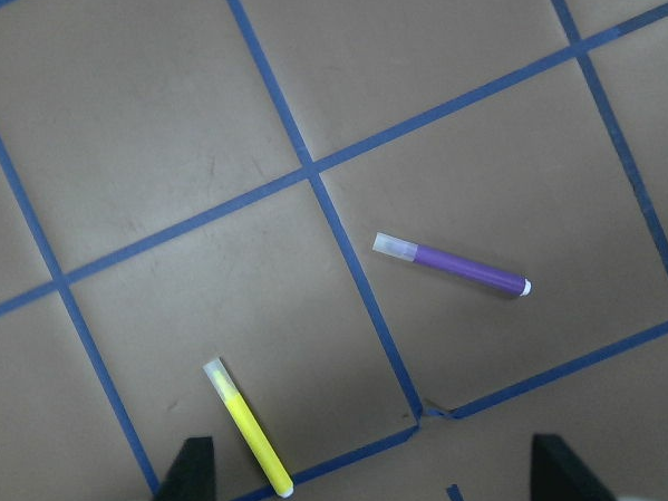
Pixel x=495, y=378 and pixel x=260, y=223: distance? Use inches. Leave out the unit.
9.4
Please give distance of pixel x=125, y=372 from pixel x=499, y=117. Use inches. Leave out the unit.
15.1
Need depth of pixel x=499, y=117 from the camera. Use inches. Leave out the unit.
16.7
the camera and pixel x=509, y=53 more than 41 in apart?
Nope.
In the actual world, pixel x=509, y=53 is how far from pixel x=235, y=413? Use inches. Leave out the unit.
14.7
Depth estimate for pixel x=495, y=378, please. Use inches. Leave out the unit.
17.1
